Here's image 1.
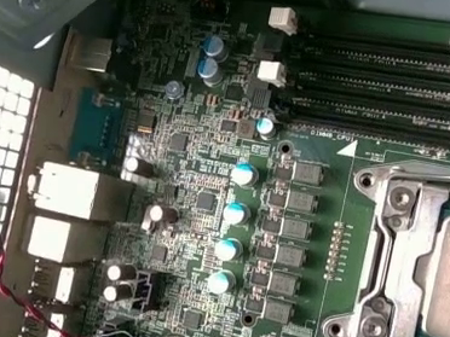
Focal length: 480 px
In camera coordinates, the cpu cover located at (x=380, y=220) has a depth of 17 centimetres.
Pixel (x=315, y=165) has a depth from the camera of 17 centimetres.
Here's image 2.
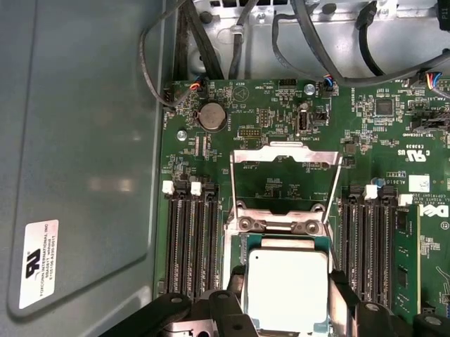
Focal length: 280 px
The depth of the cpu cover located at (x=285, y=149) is 15 centimetres.
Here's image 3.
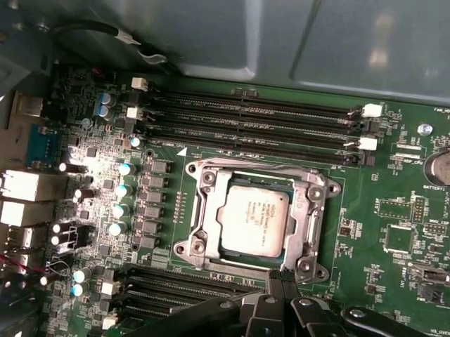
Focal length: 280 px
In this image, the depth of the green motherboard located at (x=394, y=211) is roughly 18 centimetres.
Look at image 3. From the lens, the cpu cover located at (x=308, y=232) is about 18 centimetres away.
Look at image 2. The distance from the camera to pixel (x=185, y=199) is 20 centimetres.
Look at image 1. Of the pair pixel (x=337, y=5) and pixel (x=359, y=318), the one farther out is pixel (x=337, y=5).
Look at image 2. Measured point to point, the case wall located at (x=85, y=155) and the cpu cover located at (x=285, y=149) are 10 centimetres apart.
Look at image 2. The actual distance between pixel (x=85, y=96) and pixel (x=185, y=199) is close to 10 centimetres.
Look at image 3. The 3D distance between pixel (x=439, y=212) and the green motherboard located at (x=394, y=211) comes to 3 centimetres.
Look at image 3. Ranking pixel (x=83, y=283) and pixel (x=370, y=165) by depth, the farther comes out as pixel (x=83, y=283).
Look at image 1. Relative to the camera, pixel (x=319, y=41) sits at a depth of 18 centimetres.
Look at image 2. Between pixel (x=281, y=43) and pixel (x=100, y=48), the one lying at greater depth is pixel (x=281, y=43).
